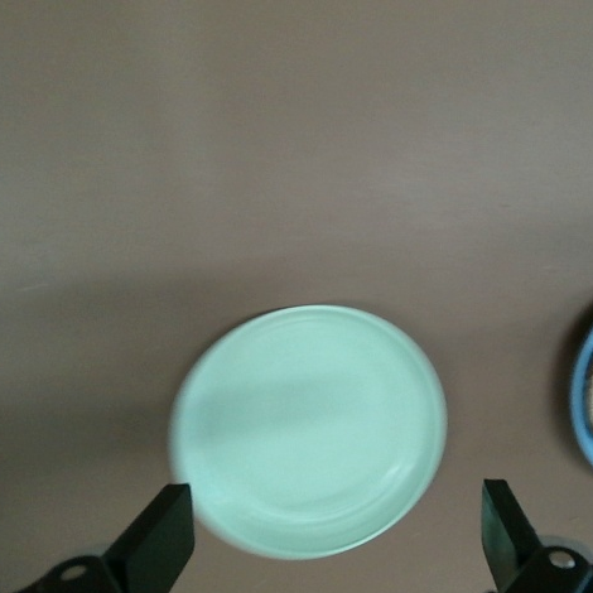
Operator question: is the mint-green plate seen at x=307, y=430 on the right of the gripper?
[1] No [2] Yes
1
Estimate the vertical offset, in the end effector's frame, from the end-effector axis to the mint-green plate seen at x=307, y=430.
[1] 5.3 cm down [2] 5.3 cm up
1
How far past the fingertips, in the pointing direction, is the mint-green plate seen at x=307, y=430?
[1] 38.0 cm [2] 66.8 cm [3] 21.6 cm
3
